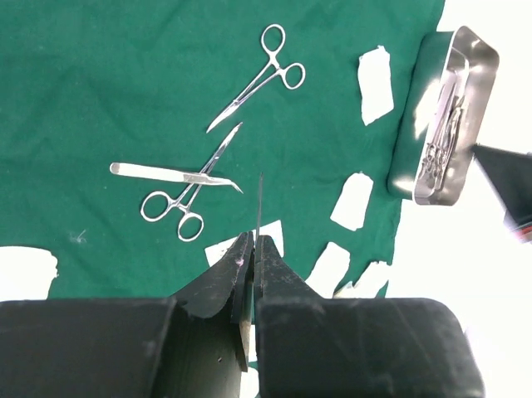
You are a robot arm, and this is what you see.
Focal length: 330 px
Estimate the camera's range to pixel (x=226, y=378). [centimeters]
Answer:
6.9 cm.
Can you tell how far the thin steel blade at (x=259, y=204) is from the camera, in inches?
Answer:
13.5 in.
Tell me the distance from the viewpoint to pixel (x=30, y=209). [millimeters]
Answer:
240 mm.
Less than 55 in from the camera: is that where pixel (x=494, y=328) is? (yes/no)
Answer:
Yes.
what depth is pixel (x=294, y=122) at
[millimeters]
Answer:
349 mm.
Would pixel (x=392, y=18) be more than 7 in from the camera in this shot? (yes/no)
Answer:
Yes.
